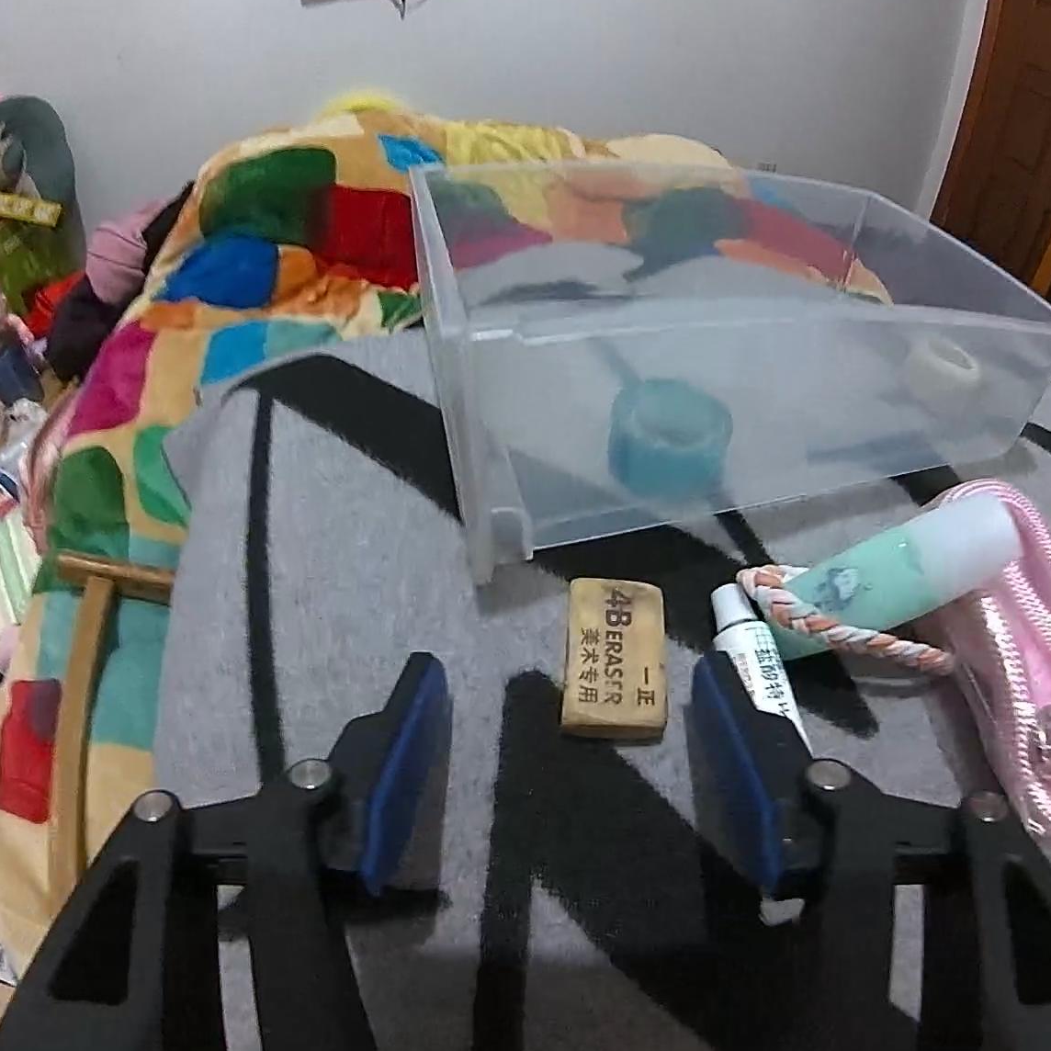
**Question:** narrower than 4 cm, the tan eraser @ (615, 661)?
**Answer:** yes

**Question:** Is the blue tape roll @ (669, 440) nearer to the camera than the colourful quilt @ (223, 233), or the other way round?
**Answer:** Of the colourful quilt @ (223, 233) and the blue tape roll @ (669, 440), the shallower in depth is the blue tape roll.

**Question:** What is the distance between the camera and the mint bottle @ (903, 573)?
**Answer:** The mint bottle @ (903, 573) lies at roughly 11.9 cm from the camera.

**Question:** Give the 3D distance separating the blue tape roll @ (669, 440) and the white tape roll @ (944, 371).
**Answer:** The actual distance between the blue tape roll @ (669, 440) and the white tape roll @ (944, 371) is close to 10.0 cm.

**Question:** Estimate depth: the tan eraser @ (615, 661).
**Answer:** The tan eraser @ (615, 661) appears at a camera distance of 12.8 cm.

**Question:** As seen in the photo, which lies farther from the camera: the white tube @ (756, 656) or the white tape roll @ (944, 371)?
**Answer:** Of the white tube @ (756, 656) and the white tape roll @ (944, 371), the more distant from the viewpoint is the white tape roll.

